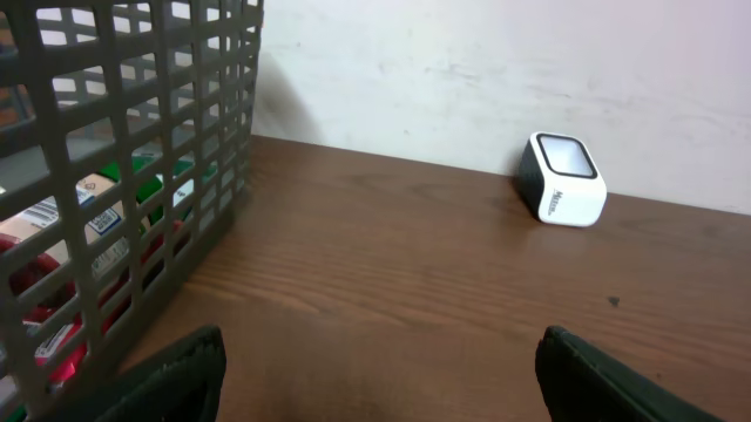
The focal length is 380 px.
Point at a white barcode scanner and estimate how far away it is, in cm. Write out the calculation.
Location: (559, 182)
Opposite edges: (517, 174), (605, 184)
Span in the image = √((605 − 517)² + (184 − 174)²) = 89 px
Actual span ≈ 11.6 cm
Depth = focal length × actual span / span in the image = 380 × 11.6 / 89 = 49.5 cm
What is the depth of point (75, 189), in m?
0.164
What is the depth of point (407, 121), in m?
0.589
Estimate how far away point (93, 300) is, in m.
0.199
